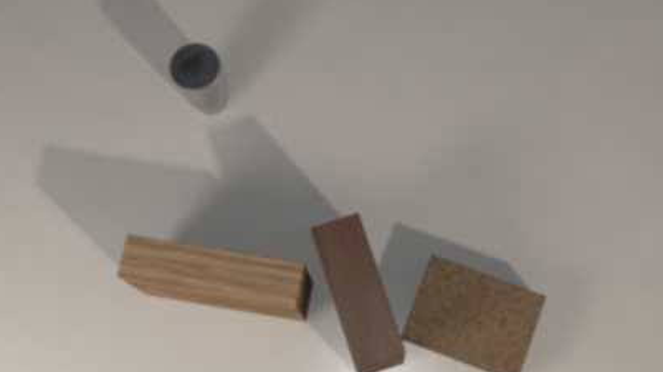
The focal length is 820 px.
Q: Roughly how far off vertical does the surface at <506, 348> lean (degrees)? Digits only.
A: 90
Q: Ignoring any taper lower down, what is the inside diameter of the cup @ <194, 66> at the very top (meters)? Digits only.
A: 0.050
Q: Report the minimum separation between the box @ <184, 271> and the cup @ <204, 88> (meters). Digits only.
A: 0.159
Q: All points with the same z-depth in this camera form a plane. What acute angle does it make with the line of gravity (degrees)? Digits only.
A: 71
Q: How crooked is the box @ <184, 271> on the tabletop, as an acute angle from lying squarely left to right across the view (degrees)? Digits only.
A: 11
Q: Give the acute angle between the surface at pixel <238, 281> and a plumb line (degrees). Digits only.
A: 90
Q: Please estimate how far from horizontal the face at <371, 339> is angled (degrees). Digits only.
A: 0
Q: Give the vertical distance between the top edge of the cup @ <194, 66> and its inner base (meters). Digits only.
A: 0.077
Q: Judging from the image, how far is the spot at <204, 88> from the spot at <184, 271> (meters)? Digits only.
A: 0.193
